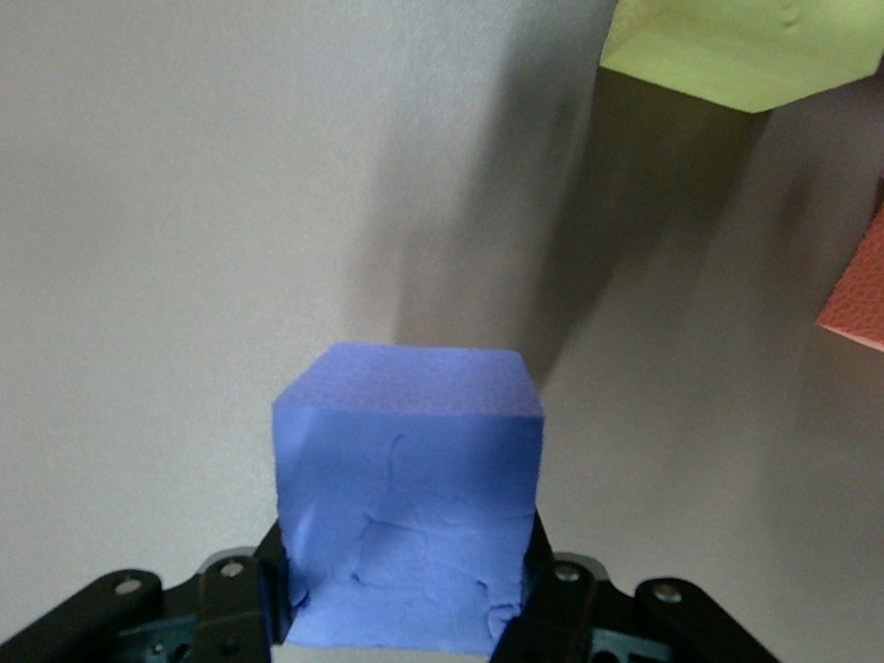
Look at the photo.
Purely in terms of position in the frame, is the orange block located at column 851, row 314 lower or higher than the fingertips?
The orange block located at column 851, row 314 is higher in the frame.

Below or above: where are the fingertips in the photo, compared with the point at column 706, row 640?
In the photo, the fingertips are above the point at column 706, row 640.

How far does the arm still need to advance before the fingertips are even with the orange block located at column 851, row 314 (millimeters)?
Around 46 mm to go.

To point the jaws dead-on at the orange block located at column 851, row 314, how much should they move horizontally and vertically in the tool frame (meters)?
To line the gripper up with the orange block located at column 851, row 314 in its own frame, it should move 0.166 m right and 0.067 m up.

